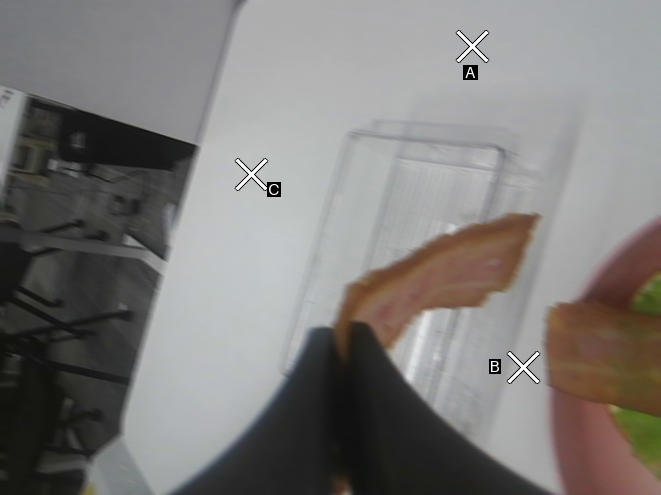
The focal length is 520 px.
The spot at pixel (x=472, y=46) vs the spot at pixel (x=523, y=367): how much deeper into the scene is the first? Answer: Approximately 76 mm.
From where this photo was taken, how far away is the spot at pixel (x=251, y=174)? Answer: Approximately 554 mm.
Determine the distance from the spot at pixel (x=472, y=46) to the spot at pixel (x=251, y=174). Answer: Approximately 271 mm.
